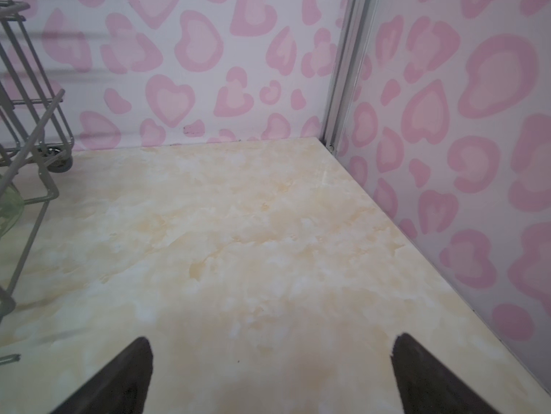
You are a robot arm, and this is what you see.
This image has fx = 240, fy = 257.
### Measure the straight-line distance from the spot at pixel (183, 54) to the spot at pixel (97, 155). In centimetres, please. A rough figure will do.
19 centimetres.

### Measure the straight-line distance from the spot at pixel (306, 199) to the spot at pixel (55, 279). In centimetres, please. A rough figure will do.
27 centimetres.

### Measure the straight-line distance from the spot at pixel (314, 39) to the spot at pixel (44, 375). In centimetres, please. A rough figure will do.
49 centimetres.

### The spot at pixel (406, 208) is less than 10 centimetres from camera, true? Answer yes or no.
No.

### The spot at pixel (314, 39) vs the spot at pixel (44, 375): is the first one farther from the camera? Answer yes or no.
Yes.

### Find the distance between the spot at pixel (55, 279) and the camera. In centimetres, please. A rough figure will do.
21 centimetres.

